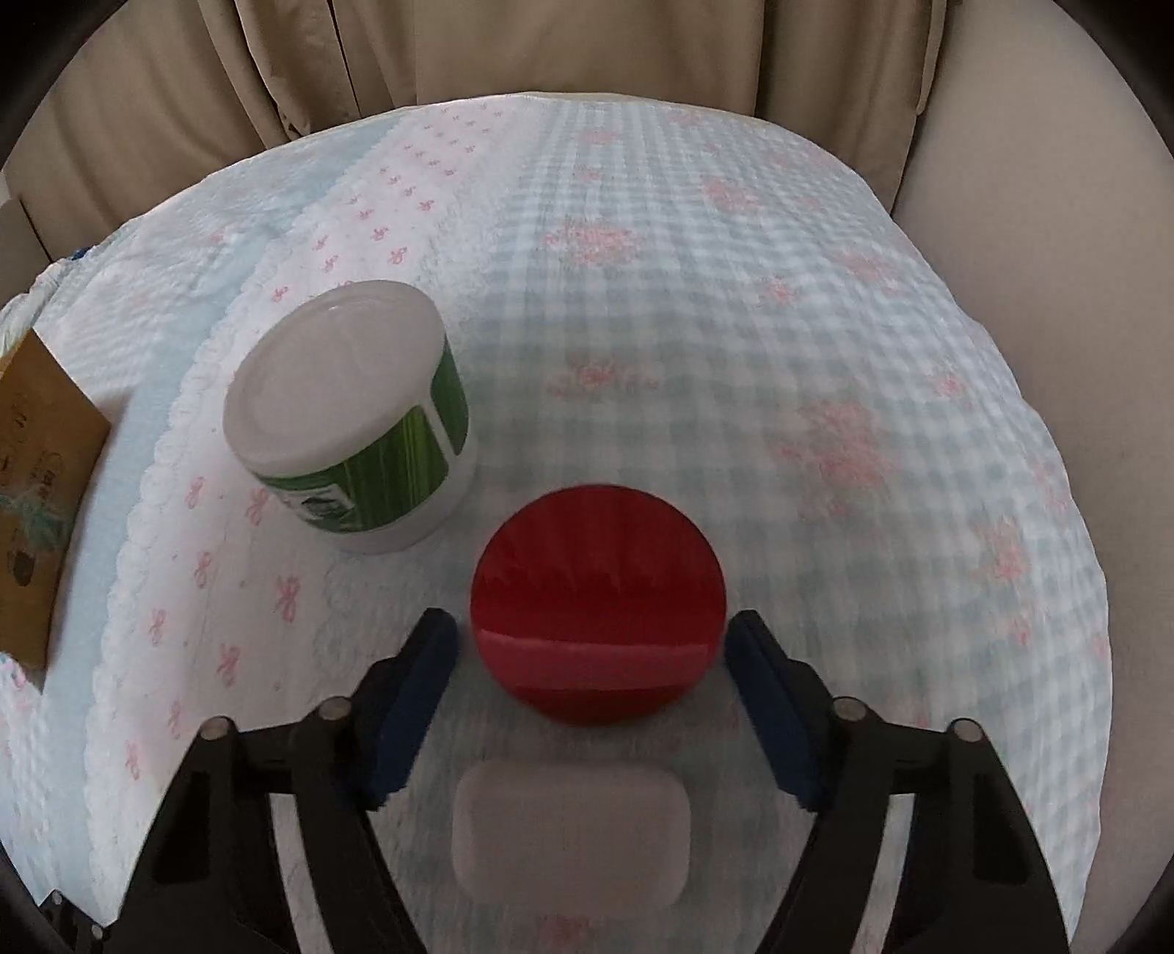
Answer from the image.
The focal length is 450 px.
Does a rightward nudge carry the green-labelled white tub at column 352, row 439 away from the centre or toward the centre of the image?
Toward the centre
Of the two upright gridlines in a rule-of-thirds overlay, which one, right or left, is more distant from the green-labelled white tub at column 352, row 439?
Right
